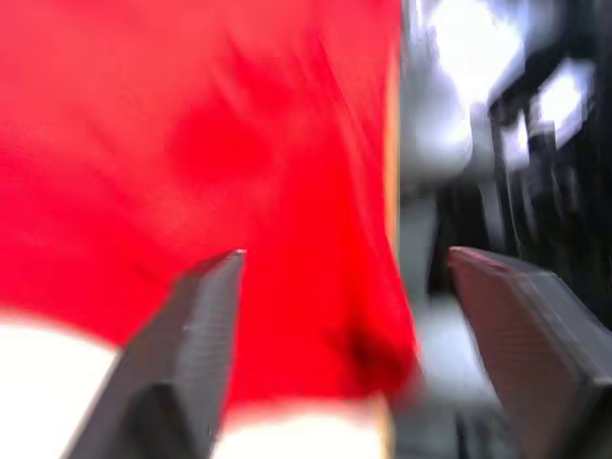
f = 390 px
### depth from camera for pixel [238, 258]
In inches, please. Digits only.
3.5

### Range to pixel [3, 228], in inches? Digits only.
4.9

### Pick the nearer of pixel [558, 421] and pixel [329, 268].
pixel [558, 421]

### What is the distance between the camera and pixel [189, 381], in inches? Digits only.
2.4

